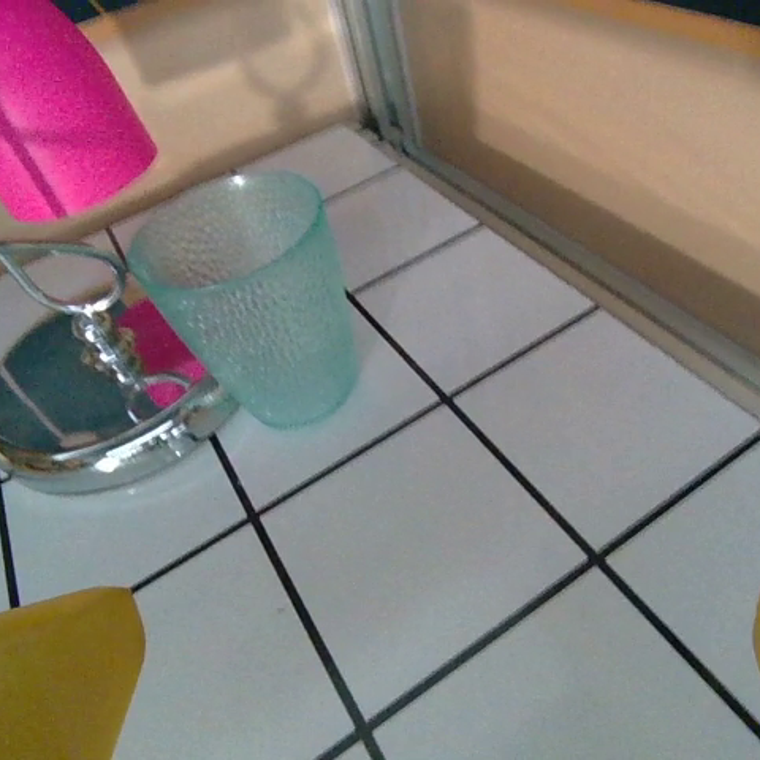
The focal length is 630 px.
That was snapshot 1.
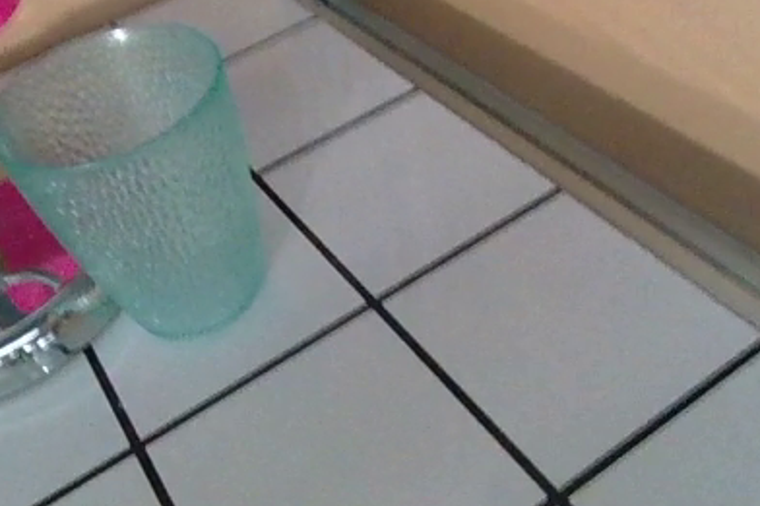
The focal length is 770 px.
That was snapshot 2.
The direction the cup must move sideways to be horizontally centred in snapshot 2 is right.
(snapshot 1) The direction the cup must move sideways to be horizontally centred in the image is right.
